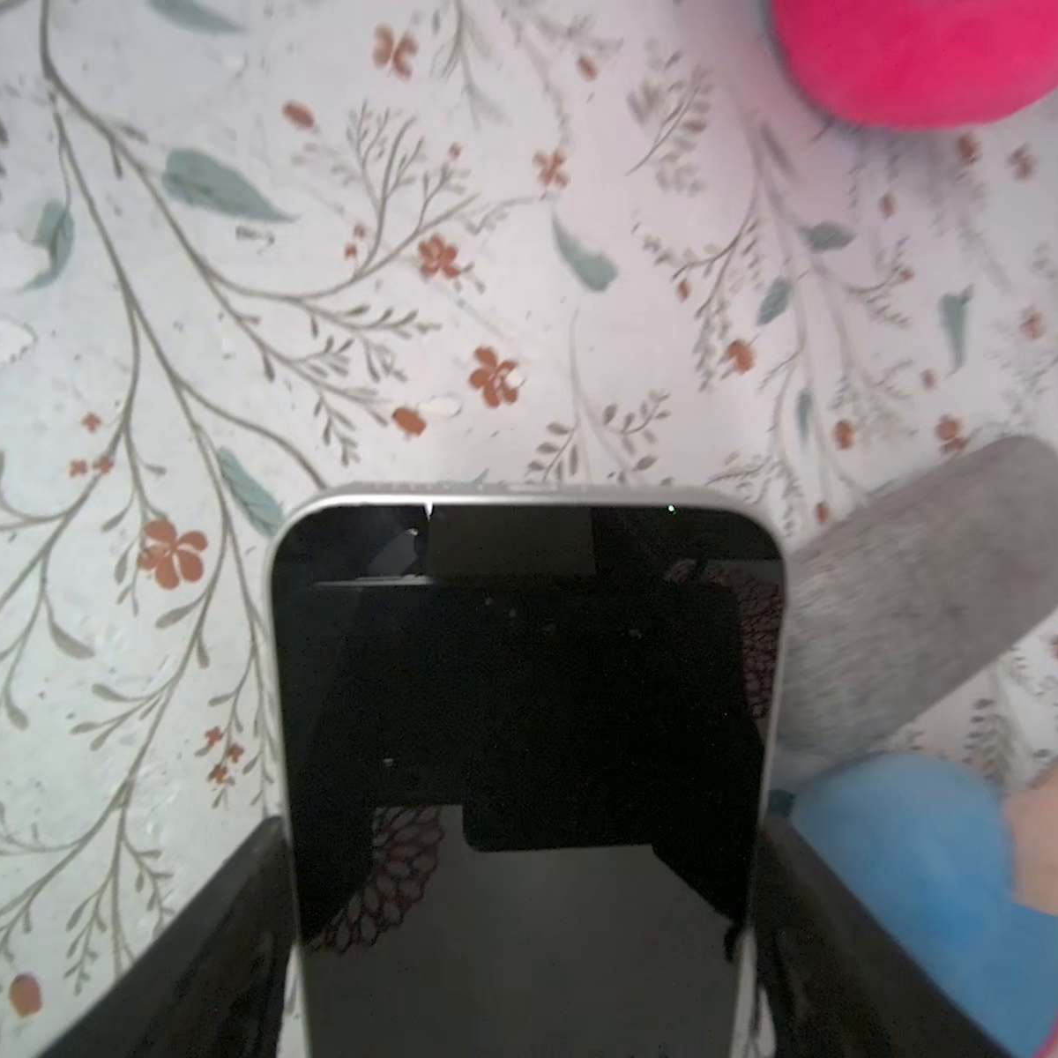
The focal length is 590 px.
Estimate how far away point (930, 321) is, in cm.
25.6
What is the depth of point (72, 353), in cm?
14.2
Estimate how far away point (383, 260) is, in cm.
17.2
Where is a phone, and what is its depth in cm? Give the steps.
Location: (528, 651)
Opposite edges: (285, 774), (766, 774)
Size in pixels = 766 − 285 = 481 px
True size ≈ 8.5 cm
Distance from the camera = focal length × true size ÷ size in pixels = 590 × 8.5 ÷ 481 = 10.4 cm
